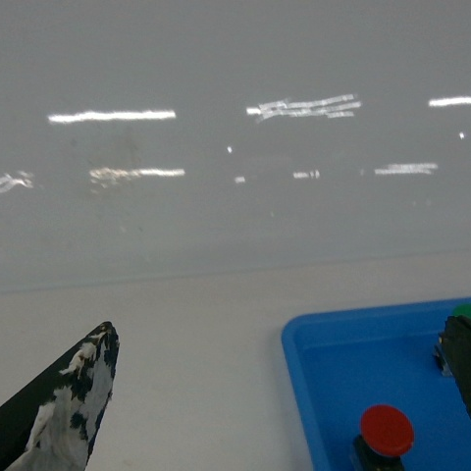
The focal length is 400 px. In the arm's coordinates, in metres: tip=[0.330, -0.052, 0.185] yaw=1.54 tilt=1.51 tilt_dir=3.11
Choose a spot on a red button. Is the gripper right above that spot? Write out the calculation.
Red button: at (388, 430)
Where the gripper would land: below the picture
Gap right in the picture ≈ 0.091 m
Gap up in the picture ≈ 0.093 m
Picture right, in the arm's axes = (cos(yaw), sin(yaw)) = (cos(1.54), sin(1.54)) = (0.031, 1.000)
Picture up, in the arm's axes = (-sin(yaw), cos(yaw)) = (-1.000, 0.031)
Move = gap right × picture right + gap up × picture up = 0.091 × (0.031, 1.000) + 0.093 × (-1.000, 0.031) = (-0.090, 0.094) m
Target = tip + move = (0.330, -0.052) + (-0.090, 0.094) = (0.240, 0.042) m
Length of the move = √((-0.090)² + 0.094²) = 0.130 m
Lined up (within 0.02 m)? 0.130 ≥ 0.02, so no
